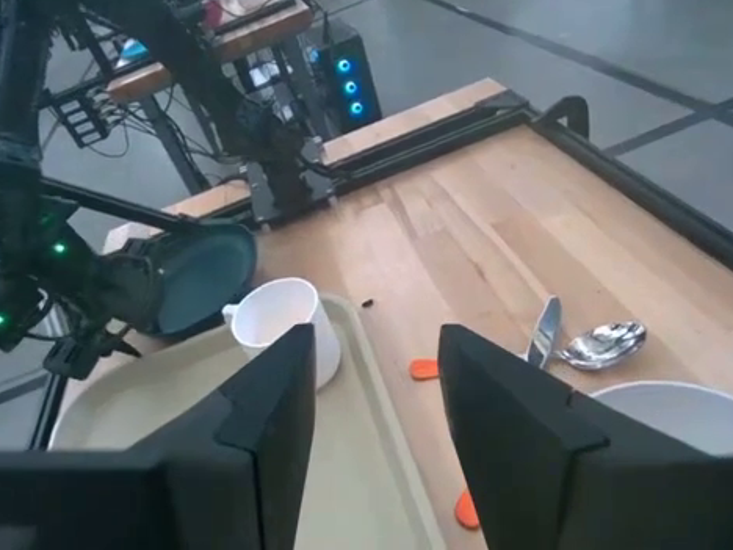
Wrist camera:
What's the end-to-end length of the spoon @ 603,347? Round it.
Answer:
6 cm
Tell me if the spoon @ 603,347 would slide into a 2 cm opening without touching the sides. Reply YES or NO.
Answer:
NO
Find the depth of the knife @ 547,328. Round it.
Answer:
47 cm
